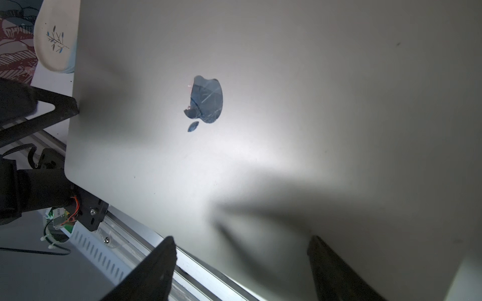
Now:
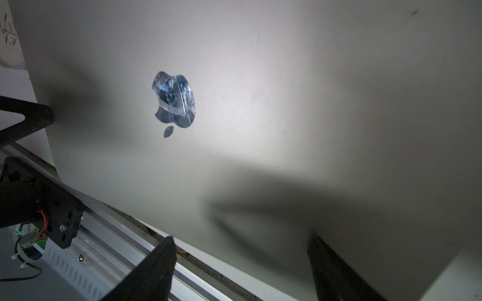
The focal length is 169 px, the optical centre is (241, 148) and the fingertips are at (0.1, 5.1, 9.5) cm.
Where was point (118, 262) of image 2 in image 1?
[140, 245]
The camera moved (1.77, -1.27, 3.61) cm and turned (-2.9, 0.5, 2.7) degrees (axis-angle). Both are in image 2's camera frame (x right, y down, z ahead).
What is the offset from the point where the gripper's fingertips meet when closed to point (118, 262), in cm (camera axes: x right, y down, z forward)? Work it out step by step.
In image 1: (140, 245)
Lens distortion: small
Corrected for the turn = (140, 245) rotated by (2.9, -0.5, -2.7) degrees = (145, 239)
Parallax in x = 145 - 118 = 27 px
Pixels from centre = 145 - 241 = -96 px
Depth = (focal length * move right - pixels from centre * move ahead) / parallax = (169 * 1.77 - (-96) * 3.61) / 27 = (299.13 - (-346.56)) / 27 = 645.69 / 27 = 23.9 cm
Right of the camera: about -17.5 cm
Down from the camera: about 15.1 cm
Offset = (right, down, depth) - fingertips = (-17.5, 15.1, 23.9) - (0.1, 5.1, 9.5) = (-17.6, 10.0, 14.4) cm
Would closing now pinch that exact spot? no
